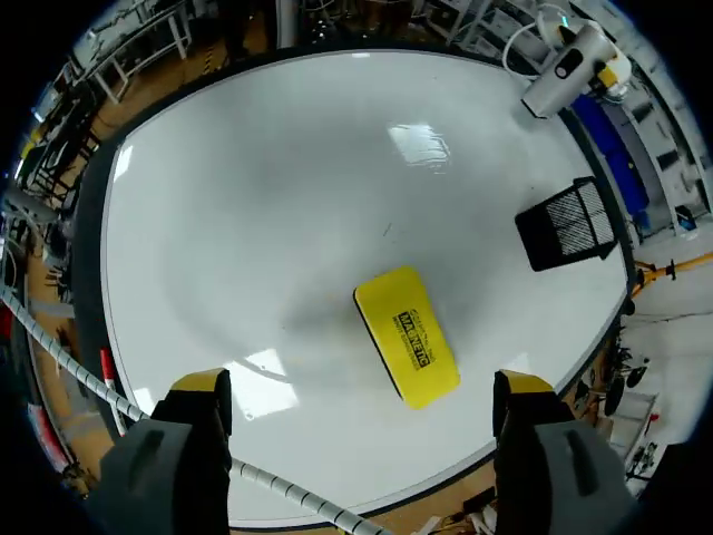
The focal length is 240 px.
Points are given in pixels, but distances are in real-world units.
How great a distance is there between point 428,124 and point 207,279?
11.37 inches

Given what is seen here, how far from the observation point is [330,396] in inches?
6.91

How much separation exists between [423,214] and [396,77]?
0.22 metres

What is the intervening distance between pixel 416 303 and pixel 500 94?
1.370 ft

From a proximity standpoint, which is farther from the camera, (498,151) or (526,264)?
(498,151)

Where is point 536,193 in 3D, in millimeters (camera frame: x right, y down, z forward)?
(236, -108, 241)

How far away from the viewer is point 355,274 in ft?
0.64

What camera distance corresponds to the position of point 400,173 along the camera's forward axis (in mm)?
215

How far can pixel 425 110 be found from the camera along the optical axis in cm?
23.6

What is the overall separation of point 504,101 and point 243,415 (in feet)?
1.84

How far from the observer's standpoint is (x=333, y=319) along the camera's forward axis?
7.34 inches

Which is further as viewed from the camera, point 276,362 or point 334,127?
point 334,127

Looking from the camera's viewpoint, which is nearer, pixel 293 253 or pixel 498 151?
pixel 293 253

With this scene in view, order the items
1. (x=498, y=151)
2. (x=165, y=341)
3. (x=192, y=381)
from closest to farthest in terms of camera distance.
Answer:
(x=192, y=381), (x=165, y=341), (x=498, y=151)

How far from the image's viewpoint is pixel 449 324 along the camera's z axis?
198mm

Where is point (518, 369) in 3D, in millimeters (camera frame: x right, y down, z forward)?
(170, 105, 199)

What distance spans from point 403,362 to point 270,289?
12.1 centimetres

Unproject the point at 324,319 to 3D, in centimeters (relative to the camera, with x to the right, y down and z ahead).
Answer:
(-3.0, 3.7, 18.6)

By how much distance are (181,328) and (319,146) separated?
0.22m

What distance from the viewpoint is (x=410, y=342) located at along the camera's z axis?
166mm

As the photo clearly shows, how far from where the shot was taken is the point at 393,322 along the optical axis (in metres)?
0.17

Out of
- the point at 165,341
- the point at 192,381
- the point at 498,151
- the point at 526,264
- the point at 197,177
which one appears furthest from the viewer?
the point at 498,151

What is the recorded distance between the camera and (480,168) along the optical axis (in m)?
0.23
